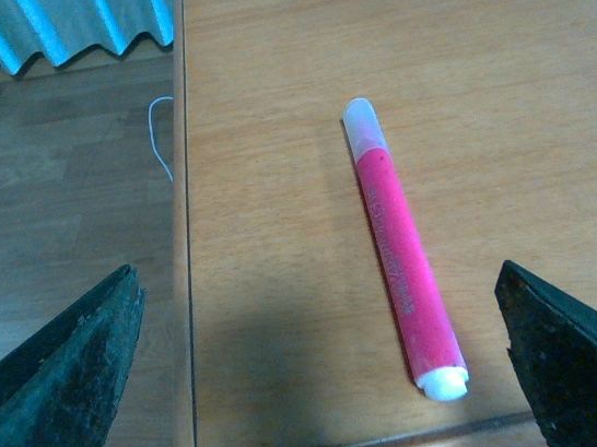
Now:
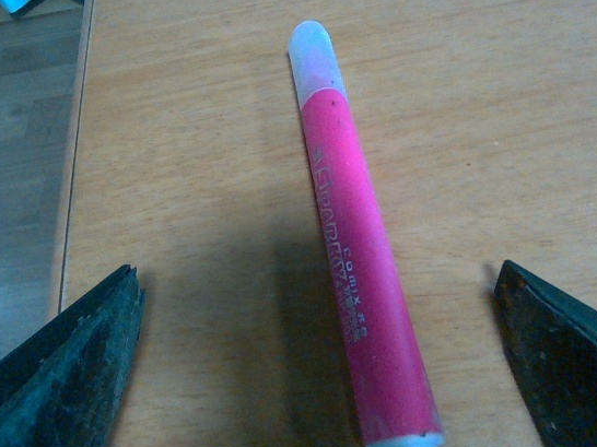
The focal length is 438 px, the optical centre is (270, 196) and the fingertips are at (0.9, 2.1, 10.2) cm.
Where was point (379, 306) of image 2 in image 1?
[423, 291]
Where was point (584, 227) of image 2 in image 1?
[562, 247]
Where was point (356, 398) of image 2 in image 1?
[409, 350]
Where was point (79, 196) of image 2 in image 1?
[194, 220]
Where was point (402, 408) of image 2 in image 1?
[441, 351]
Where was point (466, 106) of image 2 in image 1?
[476, 161]
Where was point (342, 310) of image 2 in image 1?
[396, 296]
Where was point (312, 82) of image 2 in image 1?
[364, 143]
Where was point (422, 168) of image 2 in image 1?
[445, 205]
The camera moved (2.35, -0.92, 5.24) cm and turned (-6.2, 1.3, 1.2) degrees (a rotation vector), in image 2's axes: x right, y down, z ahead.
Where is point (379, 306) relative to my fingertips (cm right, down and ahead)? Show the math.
Same point in image 1: (423, 291)
Lens distortion: small
Corrected for the turn = (423, 291) rotated by (6.2, -1.3, -1.2) degrees = (411, 239)
Shift in y = 239 - 306 = -67 px
Pixels from centre = 239 - 196 = 43 px
Depth = (focal length * move down - pixels from centre * move ahead) / shift = (438 * (-0.92) - 43 * 5.24) / (-67) = (-402.96 - 225.32) / (-67) = -628.28 / (-67) = 9.4 cm
Right of the camera = (x - centre x) * depth / focal length = (379 - 270) * 9.4 / 438 = 2.3 cm
Down from the camera = (y - centre y) * depth / focal length = (306 - 196) * 9.4 / 438 = 2.4 cm
From the fingertips = (right, down, depth) - fingertips = (2.3, 2.4, 9.4) - (0.9, 2.1, 10.2) = (1.4, 0.3, -0.8) cm
Would closing now pinch that exact spot? yes
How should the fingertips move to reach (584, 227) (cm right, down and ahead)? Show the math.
Same point in image 1: (562, 247)
Lens distortion: small
Corrected for the turn = (562, 247) rotated by (6.2, -1.3, -1.2) degrees = (547, 193)
Shift in x = 547 - 584 = -37 px
Pixels from centre = 547 - 270 = 277 px
Depth = (focal length * move right - pixels from centre * move ahead) / shift = (438 * 2.35 - 277 * 5.24) / (-37) = (1029.3 - 1451.48) / (-37) = -422.18 / (-37) = 11.4 cm
Right of the camera = (x - centre x) * depth / focal length = (584 - 270) * 11.4 / 438 = 8.2 cm
Down from the camera = (y - centre y) * depth / focal length = (227 - 196) * 11.4 / 438 = 0.8 cm
From the fingertips = (right, down, depth) - fingertips = (8.2, 0.8, 11.4) - (0.9, 2.1, 10.2) = (7.3, -1.3, 1.2) cm
Would closing now pinch that exact spot? no
